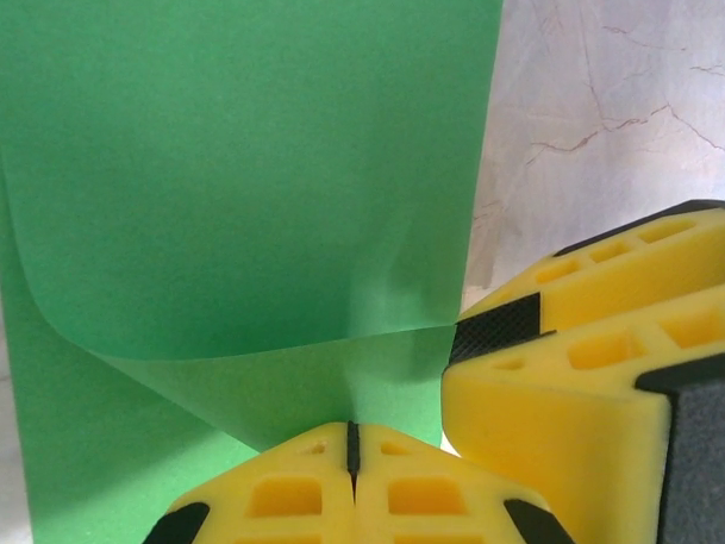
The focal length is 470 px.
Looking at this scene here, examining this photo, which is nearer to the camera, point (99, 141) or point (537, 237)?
point (99, 141)

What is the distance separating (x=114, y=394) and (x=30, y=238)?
0.03 m

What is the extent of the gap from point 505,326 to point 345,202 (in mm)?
44

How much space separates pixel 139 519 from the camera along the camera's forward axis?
9.4 centimetres

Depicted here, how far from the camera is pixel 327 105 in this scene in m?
0.09

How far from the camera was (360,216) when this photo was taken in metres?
0.10

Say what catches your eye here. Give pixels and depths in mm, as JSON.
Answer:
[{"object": "table", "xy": [618, 94], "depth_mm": 143}]

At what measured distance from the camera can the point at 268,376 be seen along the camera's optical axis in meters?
0.08

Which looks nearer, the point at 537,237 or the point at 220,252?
the point at 220,252

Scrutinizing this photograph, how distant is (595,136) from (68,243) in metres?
0.14

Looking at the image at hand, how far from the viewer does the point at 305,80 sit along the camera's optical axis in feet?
0.29

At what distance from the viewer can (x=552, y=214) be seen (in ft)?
0.46

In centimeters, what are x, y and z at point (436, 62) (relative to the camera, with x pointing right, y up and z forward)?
(1.6, 4.6, 10.3)

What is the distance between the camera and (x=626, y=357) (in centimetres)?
7.2

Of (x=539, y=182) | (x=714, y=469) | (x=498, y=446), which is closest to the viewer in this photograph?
(x=714, y=469)

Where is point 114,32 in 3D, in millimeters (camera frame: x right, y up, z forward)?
(-38, 36, 70)

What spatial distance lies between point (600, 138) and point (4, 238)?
0.499ft

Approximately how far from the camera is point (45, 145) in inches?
2.70
